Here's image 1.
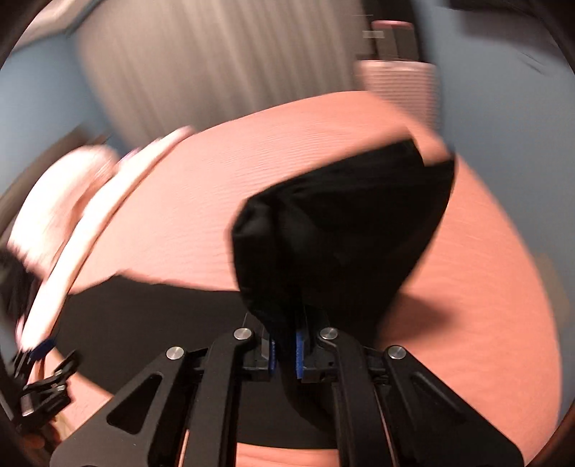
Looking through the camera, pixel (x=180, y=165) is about 73.7 cm away.
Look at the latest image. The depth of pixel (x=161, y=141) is 107.0 cm.
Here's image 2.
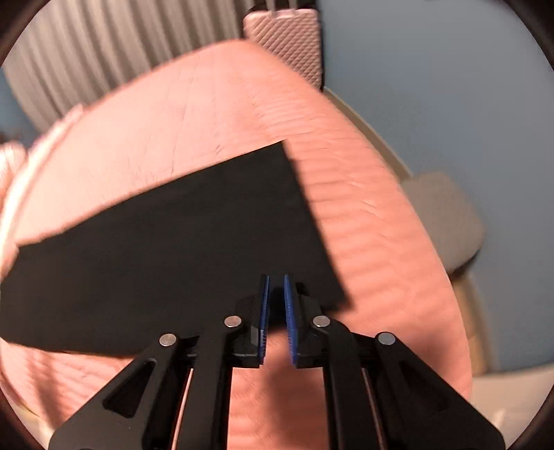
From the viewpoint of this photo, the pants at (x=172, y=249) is 18.1 cm away.
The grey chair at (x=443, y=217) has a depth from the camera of 43.2 cm.
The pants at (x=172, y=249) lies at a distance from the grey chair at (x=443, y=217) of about 59.3 cm.
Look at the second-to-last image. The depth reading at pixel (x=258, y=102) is 131.8 cm.
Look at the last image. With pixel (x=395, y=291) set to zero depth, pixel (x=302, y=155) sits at 8.9 cm.
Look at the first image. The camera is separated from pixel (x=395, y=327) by 19.7 cm.
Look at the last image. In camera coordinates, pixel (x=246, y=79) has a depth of 39.9 cm.
